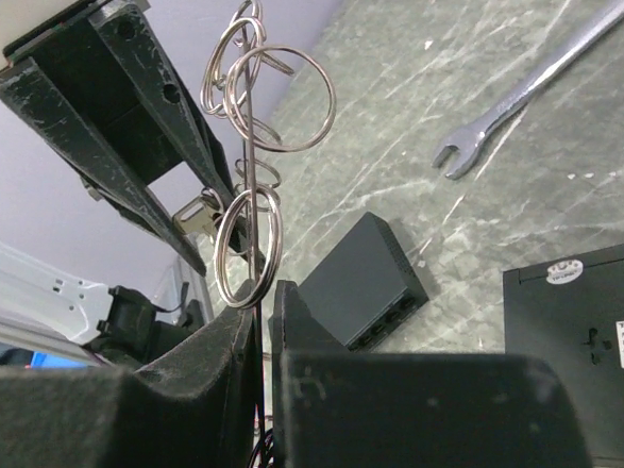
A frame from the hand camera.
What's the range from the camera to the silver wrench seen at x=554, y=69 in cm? Estimated at 33.8 cm.
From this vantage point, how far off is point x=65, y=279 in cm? 52.1 cm or so.
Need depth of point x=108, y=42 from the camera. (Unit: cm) The camera is 19.4 cm from point x=108, y=42.
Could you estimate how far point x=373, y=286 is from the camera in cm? Roughly 36.6 cm.
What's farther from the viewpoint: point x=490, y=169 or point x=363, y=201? That's point x=363, y=201.
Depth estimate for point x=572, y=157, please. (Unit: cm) 30.3 cm or so.
